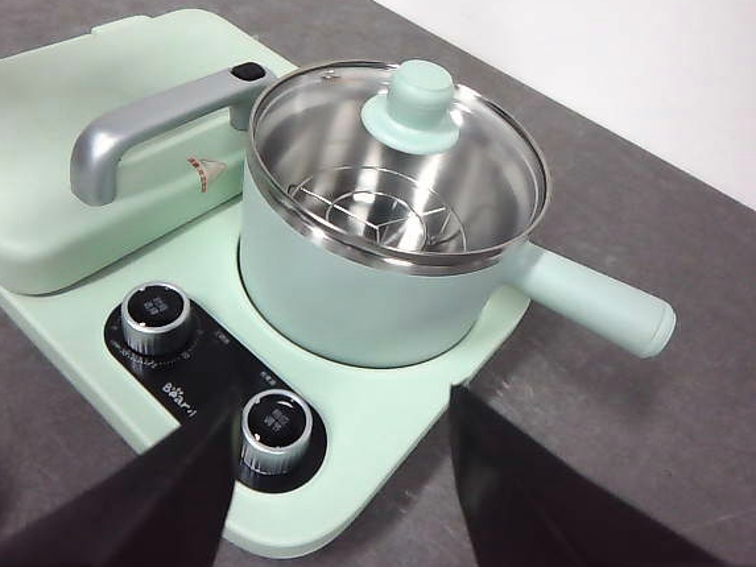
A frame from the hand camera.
In the camera image, which way does the gripper travel when it goes straight from the grey handle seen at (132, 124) over to the lid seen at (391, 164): right or left? Format: JSON
=> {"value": "right"}
If the grey handle tows the lid behind it, which way is the pair heading in the image, left or right? Format: JSON
=> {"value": "left"}
